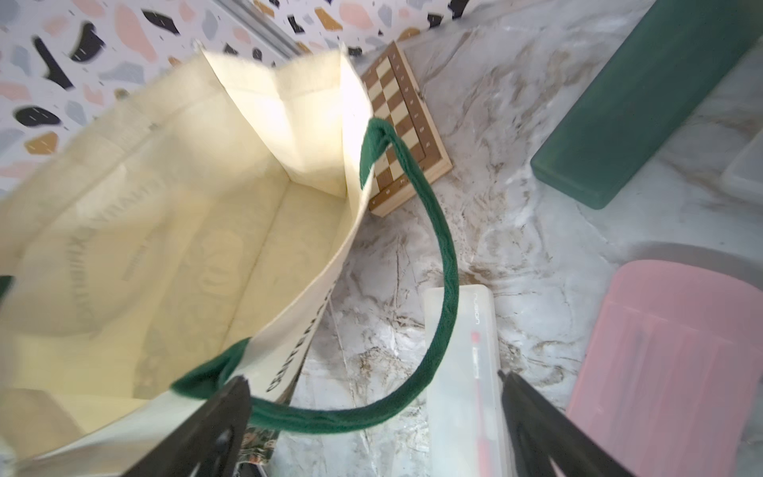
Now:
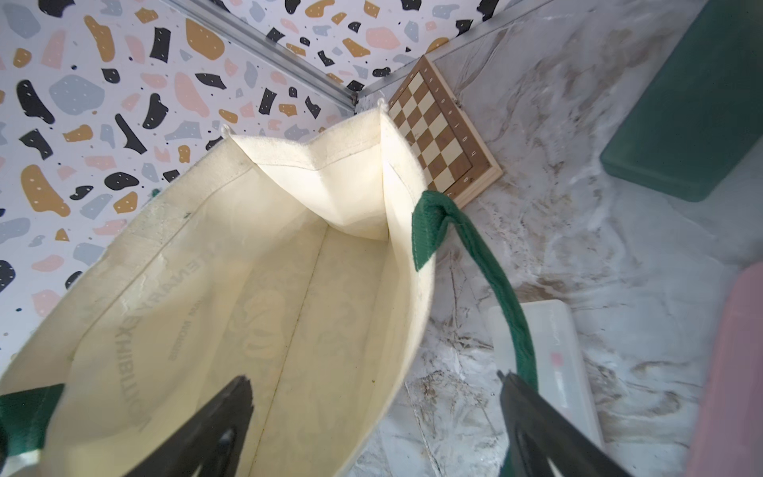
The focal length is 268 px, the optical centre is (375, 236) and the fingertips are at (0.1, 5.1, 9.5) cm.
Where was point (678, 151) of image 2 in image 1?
[588, 164]
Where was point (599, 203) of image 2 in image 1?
[526, 203]
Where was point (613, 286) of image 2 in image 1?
[528, 276]
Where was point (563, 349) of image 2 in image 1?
[481, 329]
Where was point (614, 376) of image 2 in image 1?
[519, 353]
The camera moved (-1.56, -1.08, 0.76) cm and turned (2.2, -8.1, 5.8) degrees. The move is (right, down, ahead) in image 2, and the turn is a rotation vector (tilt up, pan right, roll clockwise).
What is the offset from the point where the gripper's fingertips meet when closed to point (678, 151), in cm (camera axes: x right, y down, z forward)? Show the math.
In image 1: (588, 164)
Lens distortion: small
Corrected for the turn = (588, 164) rotated by (-2.2, 8.1, -5.8) degrees = (645, 140)
Parallax in x = 645 − 678 = -33 px
Pixels from centre = 645 − 375 = 270 px
Depth = (focal length × move right − pixels from centre × move ahead) ÷ parallax = (268 × (-1.56) − 270 × 0.76) ÷ (-33) = (-418.08 − 205.2) ÷ (-33) = -623.28 ÷ (-33) = 18.9 cm
Right of the camera ≈ 21.5 cm
Down from the camera ≈ -5.6 cm
From the fingertips = (right, down, depth) − fingertips = (21.5, -5.6, 18.9) − (0.1, 5.1, 9.5) = (21.4, -10.7, 9.4) cm
If I closed now, would that point be between the fingertips? no
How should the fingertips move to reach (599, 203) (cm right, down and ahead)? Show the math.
In image 1: (526, 203)
Lens distortion: small
Corrected for the turn = (526, 203) rotated by (-2.2, 8.1, -5.8) degrees = (575, 192)
Parallax in x = 575 − 599 = -24 px
Pixels from centre = 575 − 375 = 200 px
Depth = (focal length × move right − pixels from centre × move ahead) ÷ parallax = (268 × (-1.56) − 200 × 0.76) ÷ (-24) = (-418.08 − 152) ÷ (-24) = -570.08 ÷ (-24) = 23.8 cm
Right of the camera ≈ 20.0 cm
Down from the camera ≈ -2.7 cm
From the fingertips = (right, down, depth) − fingertips = (20.0, -2.7, 23.8) − (0.1, 5.1, 9.5) = (19.9, -7.8, 14.3) cm
If I closed now, would that point be between the fingertips? no
